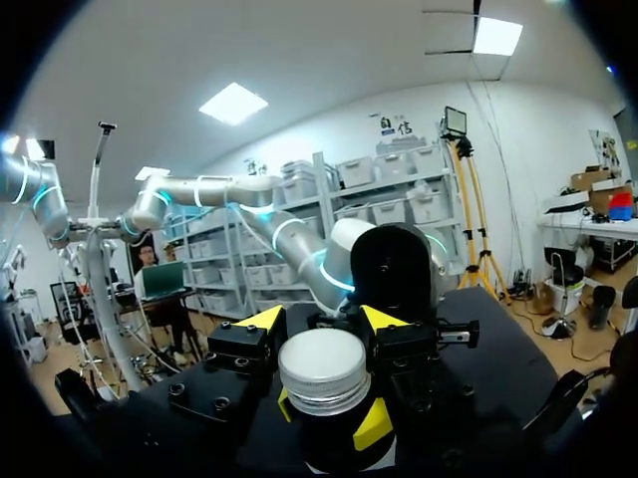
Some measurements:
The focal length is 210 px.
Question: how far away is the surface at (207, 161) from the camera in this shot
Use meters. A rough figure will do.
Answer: Approx. 3.2 meters

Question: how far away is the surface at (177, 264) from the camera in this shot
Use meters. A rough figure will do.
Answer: Approx. 1.2 meters

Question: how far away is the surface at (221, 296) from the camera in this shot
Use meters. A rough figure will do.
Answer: Approx. 2.5 meters

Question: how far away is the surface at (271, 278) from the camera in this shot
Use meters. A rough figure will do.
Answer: Approx. 2.1 meters

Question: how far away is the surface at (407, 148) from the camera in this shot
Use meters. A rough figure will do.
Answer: Approx. 2.0 meters

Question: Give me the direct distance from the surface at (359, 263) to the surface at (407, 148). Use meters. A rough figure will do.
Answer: Approx. 2.2 meters

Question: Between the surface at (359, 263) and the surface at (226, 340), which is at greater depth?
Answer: The surface at (359, 263)

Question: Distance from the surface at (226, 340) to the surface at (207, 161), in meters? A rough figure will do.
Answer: Approx. 4.0 meters

